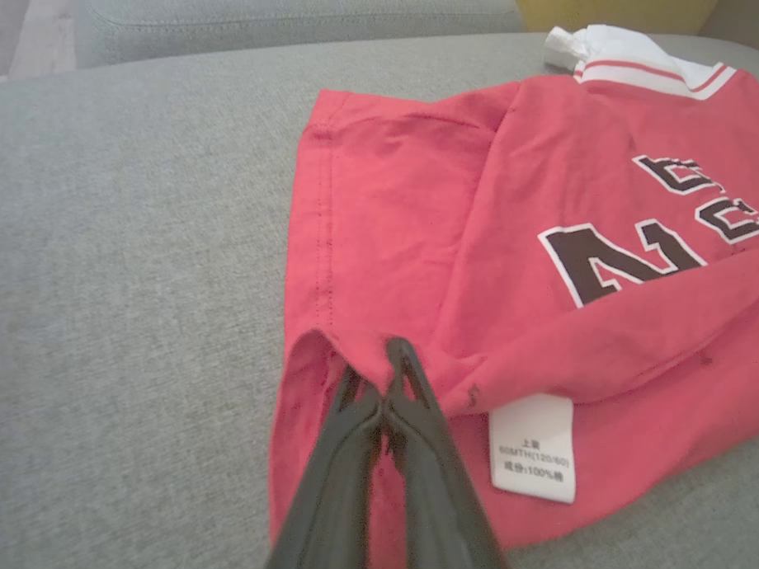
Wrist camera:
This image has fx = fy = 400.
1. Compute the norm of the vector from the small white tag at [530, 425] to the garment at [603, 228]. Roughly is fine.
About 11 centimetres, straight-line.
2. Report the depth value at the small white tag. Roughly is fine.
Depth: 12 centimetres.
3. I'm wondering whether the small white tag is less wide than 1 centimetre.
no
4. Estimate the camera's range to the garment. Roughly is fine.
It's about 18 centimetres away.
